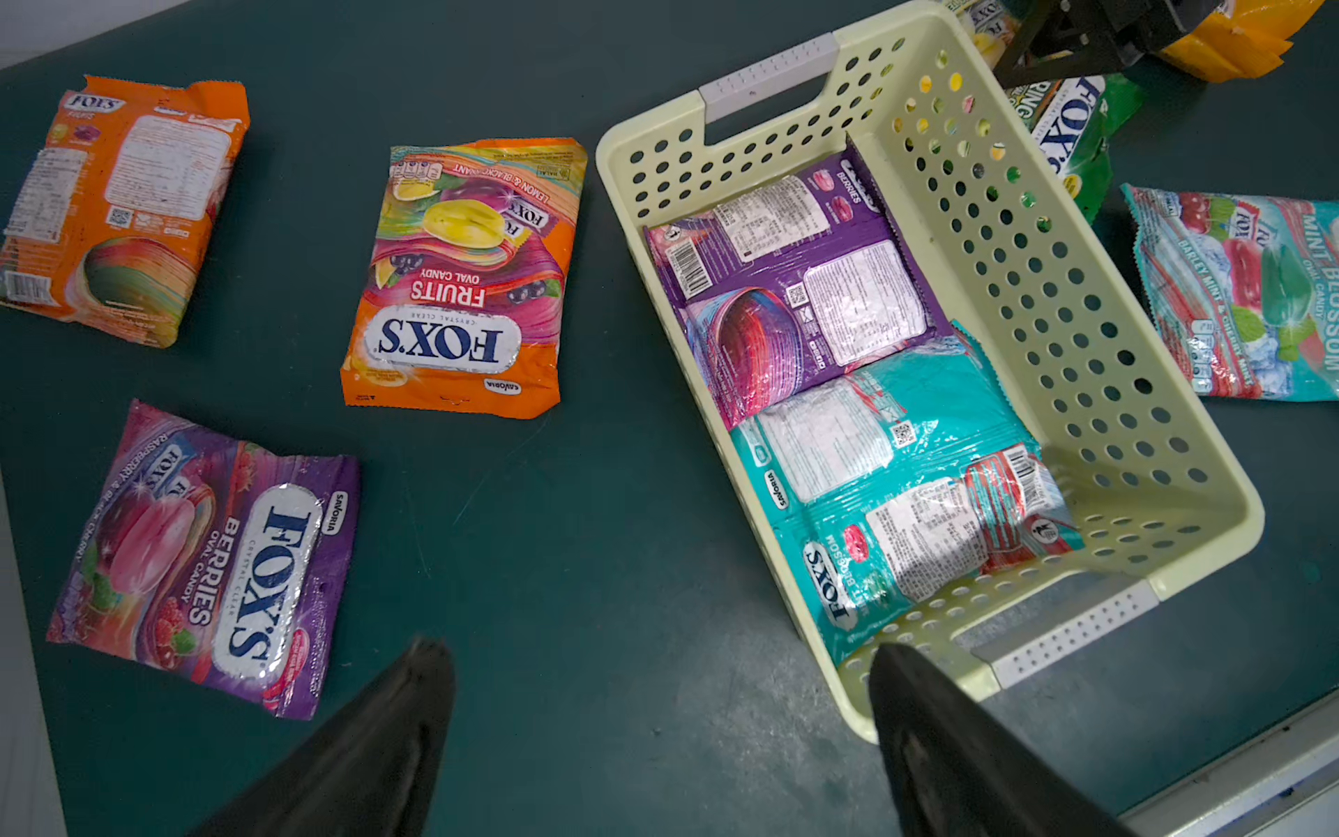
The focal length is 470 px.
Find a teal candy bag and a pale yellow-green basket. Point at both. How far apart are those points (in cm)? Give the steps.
Teal candy bag: pixel (904, 486), depth ≈ 25.9 cm
Pale yellow-green basket: pixel (1160, 492), depth ≈ 23.8 cm
Gap in the image plane ≈ 12.0 cm
Depth gap = 25.9 - 23.8 = 2.1 cm
Straight-line distance = √(gap in the image plane² + depth gap²) = √(12.0² + 2.1²) = 12.2 cm
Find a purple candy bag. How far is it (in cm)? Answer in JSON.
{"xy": [216, 545], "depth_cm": 25.7}
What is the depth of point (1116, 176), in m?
0.326
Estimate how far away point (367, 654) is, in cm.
27.5
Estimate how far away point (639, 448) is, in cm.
29.5
